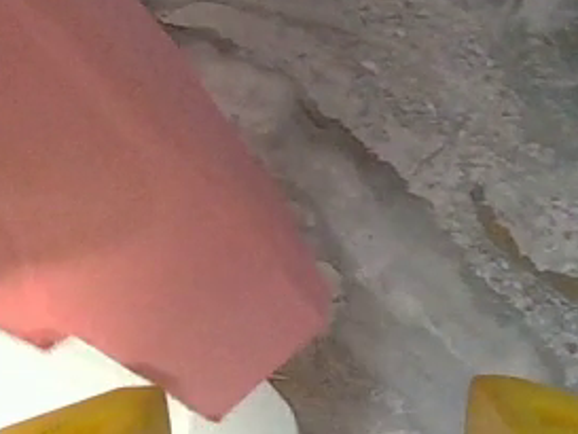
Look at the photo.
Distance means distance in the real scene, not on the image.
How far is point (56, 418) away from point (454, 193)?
Approx. 102 millimetres
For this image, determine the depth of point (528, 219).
Approx. 162 millimetres
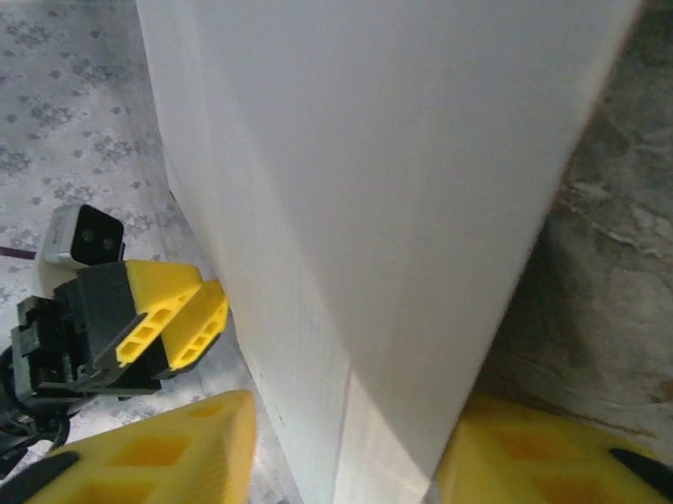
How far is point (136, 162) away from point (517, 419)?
Approx. 675 millimetres
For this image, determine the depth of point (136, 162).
Approx. 629 millimetres
